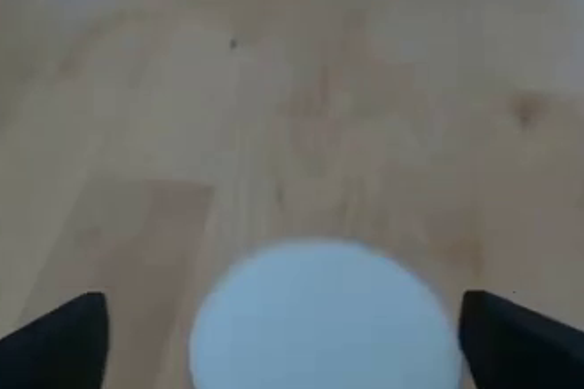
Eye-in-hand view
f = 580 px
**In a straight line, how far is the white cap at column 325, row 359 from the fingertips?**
0.02 m

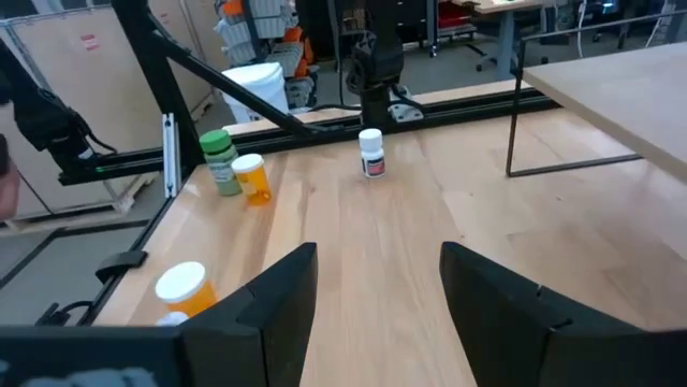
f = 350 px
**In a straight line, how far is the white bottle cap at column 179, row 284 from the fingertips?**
0.26 m

